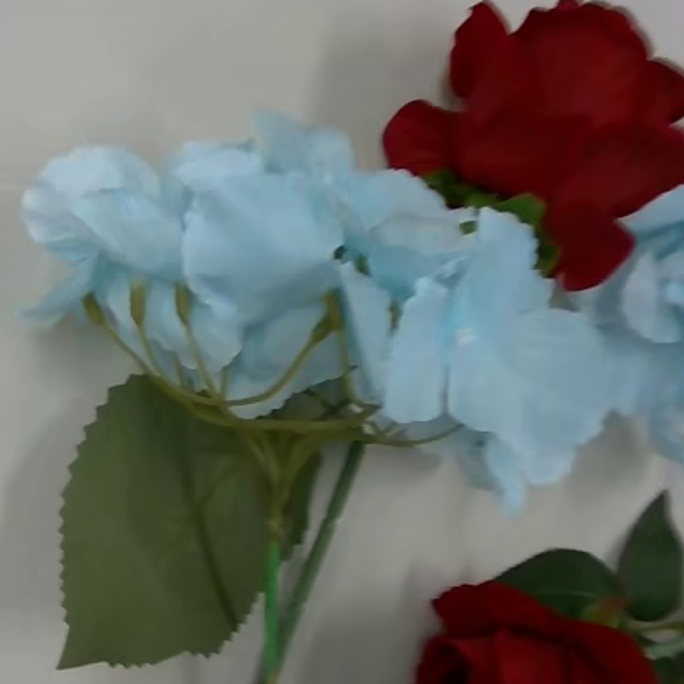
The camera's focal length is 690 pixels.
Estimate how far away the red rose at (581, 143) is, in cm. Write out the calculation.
Actual size ≈ 8.4 cm
Edge pixels: (452, 49), (656, 198)
Size in the image = √((656 - 452)² + (198 - 49)²) = 253 px
Distance from the camera = focal length · actual size / size in the image = 690 · 8.4 / 253 = 22.9 cm
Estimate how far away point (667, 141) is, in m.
0.208
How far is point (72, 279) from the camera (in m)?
0.193
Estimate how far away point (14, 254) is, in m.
0.201
